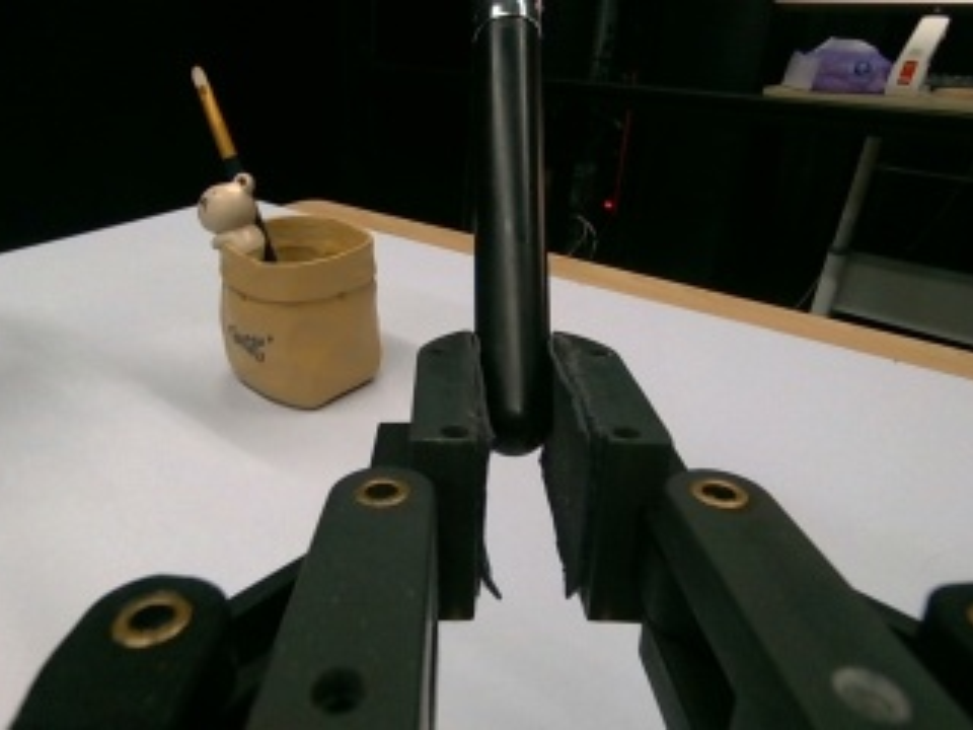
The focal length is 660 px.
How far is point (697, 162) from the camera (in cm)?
169.2
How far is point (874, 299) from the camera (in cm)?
149.9
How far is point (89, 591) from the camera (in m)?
0.224
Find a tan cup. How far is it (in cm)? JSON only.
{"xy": [296, 308], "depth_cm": 30.2}
